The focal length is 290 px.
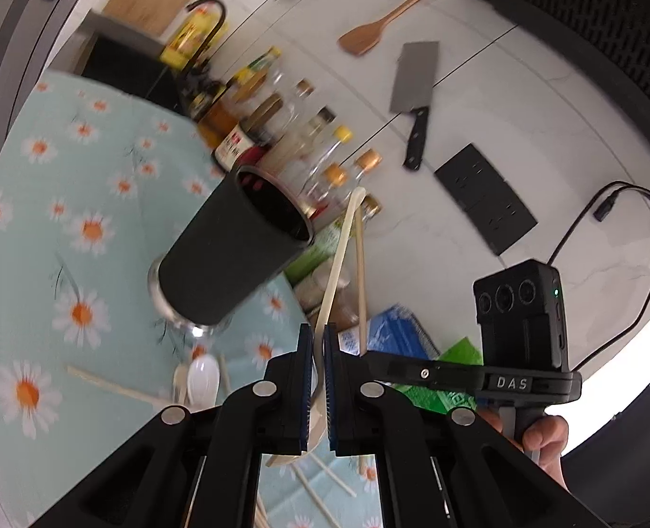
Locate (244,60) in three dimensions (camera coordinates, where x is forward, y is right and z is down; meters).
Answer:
(0.742, -0.254, -0.642)

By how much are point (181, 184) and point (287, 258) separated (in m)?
0.305

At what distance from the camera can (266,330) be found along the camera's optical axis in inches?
15.81

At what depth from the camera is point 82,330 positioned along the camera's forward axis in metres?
0.193

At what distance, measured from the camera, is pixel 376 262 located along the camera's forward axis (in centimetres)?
50.5

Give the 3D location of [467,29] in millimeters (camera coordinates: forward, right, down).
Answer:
(413, 301, -488)

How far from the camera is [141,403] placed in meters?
0.203

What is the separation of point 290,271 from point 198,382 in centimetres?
29.0

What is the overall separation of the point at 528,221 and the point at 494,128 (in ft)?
0.558

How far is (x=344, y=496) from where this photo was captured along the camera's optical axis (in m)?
0.293

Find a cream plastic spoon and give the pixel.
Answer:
[335,269]

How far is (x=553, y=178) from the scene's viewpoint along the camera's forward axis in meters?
0.352

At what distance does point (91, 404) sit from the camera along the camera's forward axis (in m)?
0.163

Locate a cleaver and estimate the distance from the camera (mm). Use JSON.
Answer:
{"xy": [414, 89], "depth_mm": 464}

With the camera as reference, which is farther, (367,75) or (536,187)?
(367,75)

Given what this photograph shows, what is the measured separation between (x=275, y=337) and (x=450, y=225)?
322 millimetres

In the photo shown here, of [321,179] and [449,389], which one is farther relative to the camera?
[321,179]

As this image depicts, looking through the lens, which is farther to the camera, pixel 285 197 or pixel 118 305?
pixel 285 197

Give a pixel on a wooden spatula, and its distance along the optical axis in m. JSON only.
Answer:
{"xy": [366, 36], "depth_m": 0.519}

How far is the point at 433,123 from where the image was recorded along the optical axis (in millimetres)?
458
